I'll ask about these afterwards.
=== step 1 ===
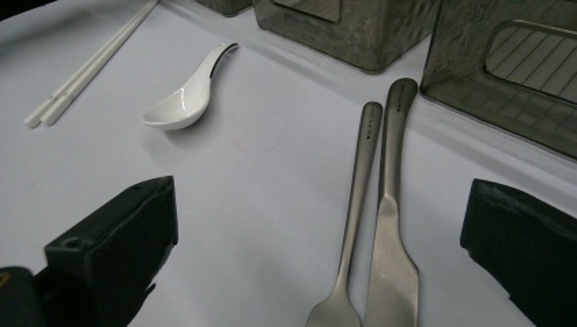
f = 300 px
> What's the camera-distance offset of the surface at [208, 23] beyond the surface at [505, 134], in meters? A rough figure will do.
0.15
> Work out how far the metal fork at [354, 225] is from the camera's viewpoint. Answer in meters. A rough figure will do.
0.15
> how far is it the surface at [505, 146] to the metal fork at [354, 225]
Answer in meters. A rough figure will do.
0.10
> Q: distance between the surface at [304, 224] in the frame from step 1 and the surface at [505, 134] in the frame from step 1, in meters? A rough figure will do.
0.13
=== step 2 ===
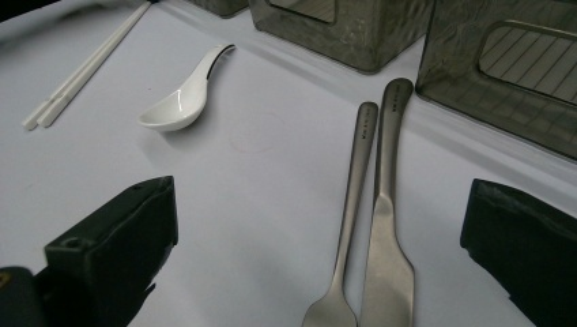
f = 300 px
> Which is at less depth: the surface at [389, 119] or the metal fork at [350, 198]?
metal fork at [350, 198]
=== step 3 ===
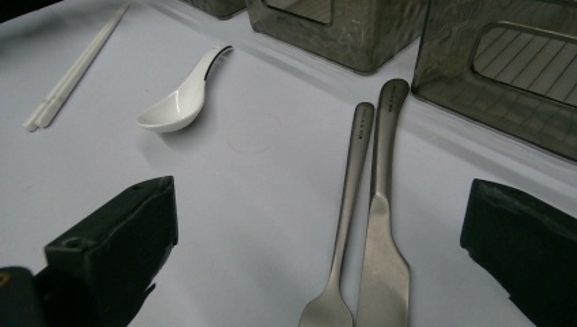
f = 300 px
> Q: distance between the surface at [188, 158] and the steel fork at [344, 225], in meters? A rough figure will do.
0.11
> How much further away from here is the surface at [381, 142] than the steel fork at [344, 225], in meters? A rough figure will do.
0.03
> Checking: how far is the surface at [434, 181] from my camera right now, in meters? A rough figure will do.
0.16
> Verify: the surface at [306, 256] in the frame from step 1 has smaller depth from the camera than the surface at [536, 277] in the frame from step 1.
No
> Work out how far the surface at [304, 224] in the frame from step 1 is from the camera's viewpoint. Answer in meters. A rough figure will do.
0.16
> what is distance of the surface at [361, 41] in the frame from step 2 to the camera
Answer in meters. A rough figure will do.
0.21
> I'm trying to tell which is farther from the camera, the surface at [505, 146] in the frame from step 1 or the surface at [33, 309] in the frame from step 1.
surface at [505, 146] in the frame from step 1
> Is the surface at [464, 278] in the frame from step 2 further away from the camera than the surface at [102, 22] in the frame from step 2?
No
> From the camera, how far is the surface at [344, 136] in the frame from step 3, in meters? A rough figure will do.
0.19
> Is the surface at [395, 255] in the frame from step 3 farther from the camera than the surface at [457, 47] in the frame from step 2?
No
